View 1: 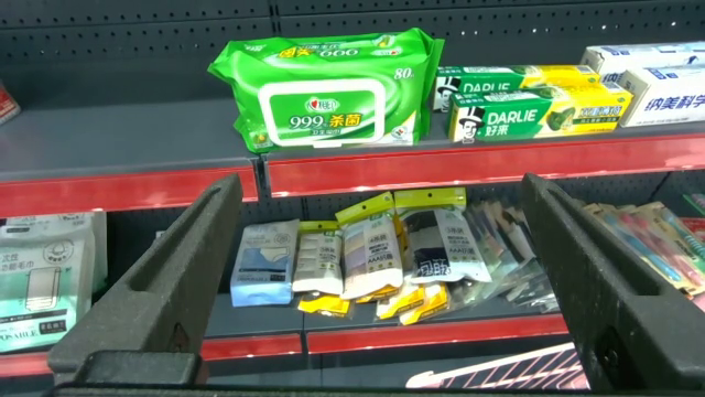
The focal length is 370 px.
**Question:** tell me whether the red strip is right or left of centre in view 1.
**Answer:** left

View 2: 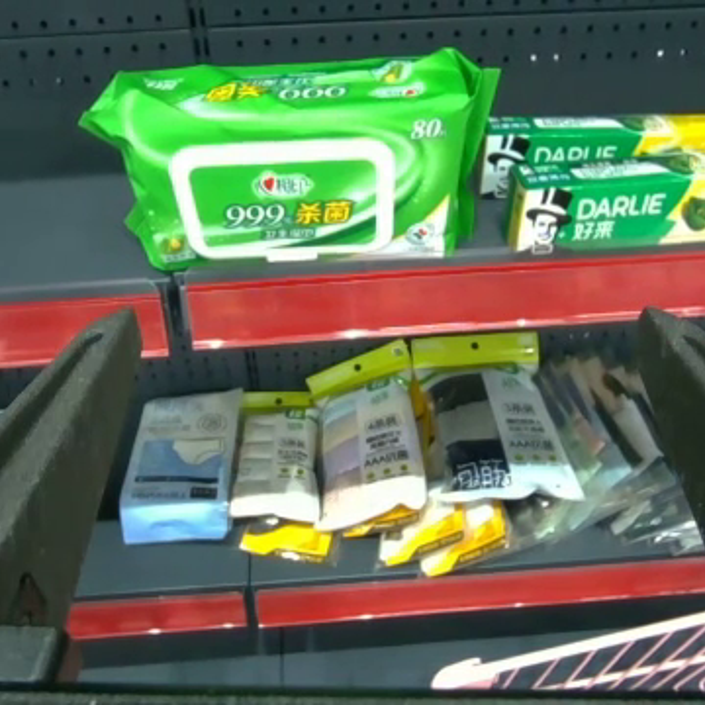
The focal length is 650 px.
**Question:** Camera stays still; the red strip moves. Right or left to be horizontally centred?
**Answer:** left

